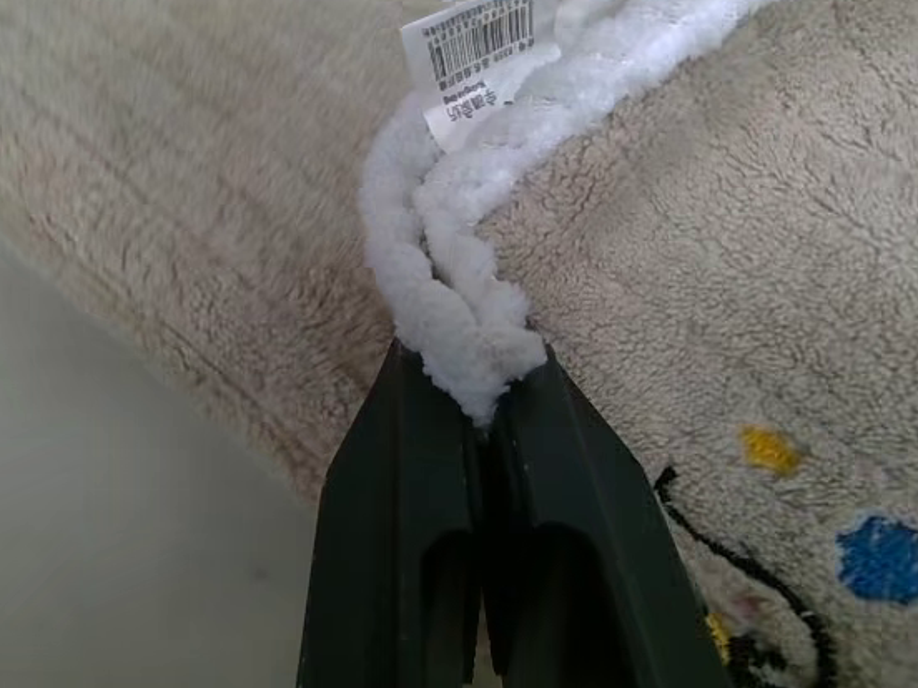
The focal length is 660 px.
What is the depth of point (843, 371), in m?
0.087
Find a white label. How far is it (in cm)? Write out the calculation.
Pixel: (474, 52)
Endpoints: (417, 92), (553, 39)
Size in the image = sqrt((553 - 417)^2 + (92 - 39)^2) = 146 px
Physical size ≈ 2.2 cm
Depth = focal length * physical size / size in the image = 660 * 2.2 / 146 = 9.9 cm
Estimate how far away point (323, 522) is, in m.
0.061
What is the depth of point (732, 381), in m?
0.087
